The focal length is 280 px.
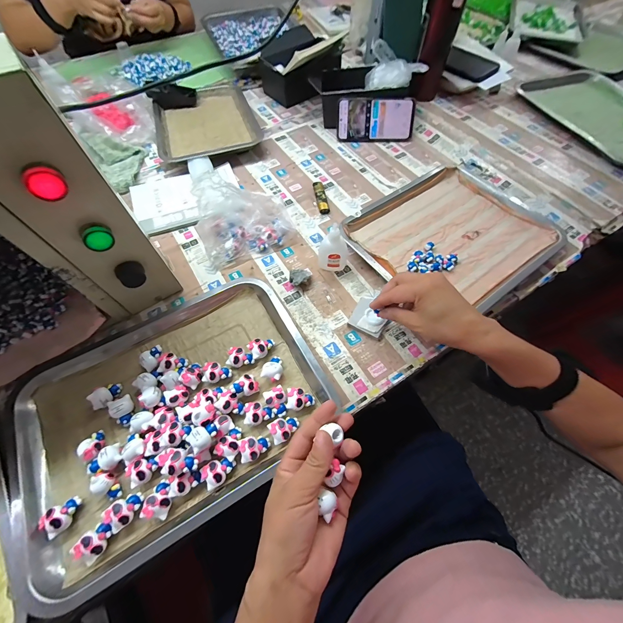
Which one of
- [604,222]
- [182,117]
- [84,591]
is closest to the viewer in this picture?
[84,591]

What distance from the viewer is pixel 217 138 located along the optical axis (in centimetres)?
61.1

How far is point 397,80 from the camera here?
22.48 inches

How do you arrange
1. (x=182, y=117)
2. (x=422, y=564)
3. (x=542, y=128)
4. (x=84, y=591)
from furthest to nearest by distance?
(x=182, y=117) > (x=542, y=128) > (x=422, y=564) > (x=84, y=591)

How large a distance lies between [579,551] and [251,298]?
3.879 ft

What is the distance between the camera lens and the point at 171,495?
299mm

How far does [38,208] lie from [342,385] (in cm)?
36.9

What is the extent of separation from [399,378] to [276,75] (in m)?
0.709

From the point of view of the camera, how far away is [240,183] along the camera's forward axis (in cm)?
56.8

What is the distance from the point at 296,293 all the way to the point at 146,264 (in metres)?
0.209

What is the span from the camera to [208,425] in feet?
1.055

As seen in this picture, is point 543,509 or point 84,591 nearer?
point 84,591

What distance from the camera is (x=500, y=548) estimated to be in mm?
355

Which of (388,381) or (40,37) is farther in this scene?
(40,37)

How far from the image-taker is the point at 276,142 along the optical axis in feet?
2.089

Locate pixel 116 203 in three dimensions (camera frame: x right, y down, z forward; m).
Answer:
(-0.206, -0.114, 0.305)

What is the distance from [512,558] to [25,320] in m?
0.716

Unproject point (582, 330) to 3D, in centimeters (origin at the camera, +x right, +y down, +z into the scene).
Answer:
(106.3, 7.4, 109.7)

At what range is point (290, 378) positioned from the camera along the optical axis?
1.227ft

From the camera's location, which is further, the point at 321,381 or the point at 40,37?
the point at 40,37

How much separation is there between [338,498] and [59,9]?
1.210m

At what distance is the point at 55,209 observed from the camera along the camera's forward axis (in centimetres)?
27.9

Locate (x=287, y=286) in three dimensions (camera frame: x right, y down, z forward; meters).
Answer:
(-0.038, -0.040, 0.453)
